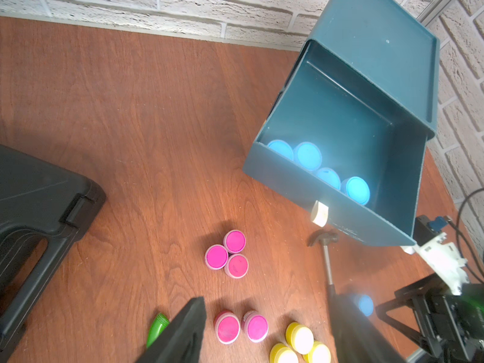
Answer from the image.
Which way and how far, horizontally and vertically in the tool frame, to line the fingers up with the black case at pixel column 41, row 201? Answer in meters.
left: 0.255 meters, then down: 0.027 meters

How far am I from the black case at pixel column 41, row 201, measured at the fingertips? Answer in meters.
0.289 meters

